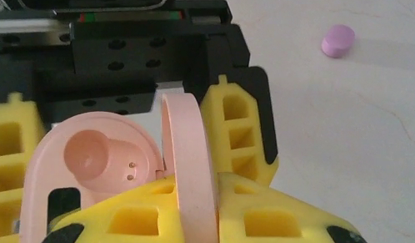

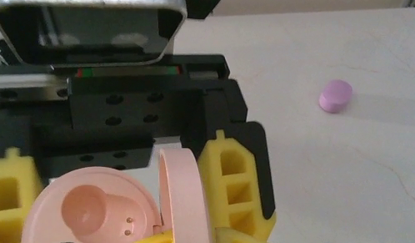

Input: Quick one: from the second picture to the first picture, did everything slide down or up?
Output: up
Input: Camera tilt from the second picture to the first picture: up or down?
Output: down
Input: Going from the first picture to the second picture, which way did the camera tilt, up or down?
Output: up
